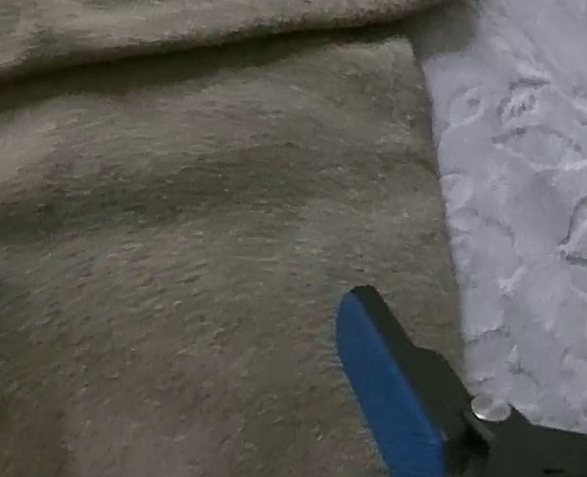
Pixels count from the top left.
Distance of pixel (102,106) from the lens? A rough figure will do. Tell me briefly.
The depth of pixel (102,106) is 204 millimeters.
Where along the depth axis is pixel (303,169), counting from the camera? A rough figure will do. Tell me briefly.
Judging by eye, pixel (303,169) is 202 millimeters from the camera.
Has pixel (436,348) got more than 380 millimeters of space between it and the camera?
No.
